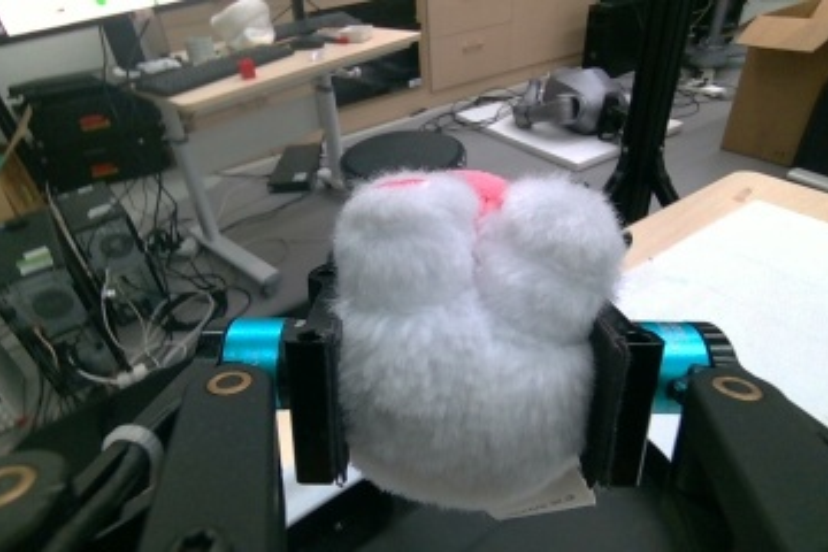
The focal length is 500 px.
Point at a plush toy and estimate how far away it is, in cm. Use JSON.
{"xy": [474, 346], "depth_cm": 7.7}
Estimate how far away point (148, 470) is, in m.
0.064
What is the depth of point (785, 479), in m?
0.054
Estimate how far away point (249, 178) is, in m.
2.291
